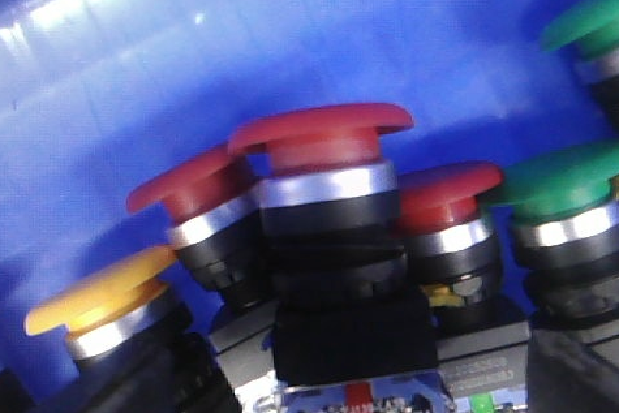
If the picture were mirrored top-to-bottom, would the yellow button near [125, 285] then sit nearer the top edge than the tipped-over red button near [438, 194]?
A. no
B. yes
B

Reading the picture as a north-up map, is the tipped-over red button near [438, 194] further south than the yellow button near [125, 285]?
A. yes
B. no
B

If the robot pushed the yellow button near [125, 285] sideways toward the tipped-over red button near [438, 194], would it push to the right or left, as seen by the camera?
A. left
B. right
B

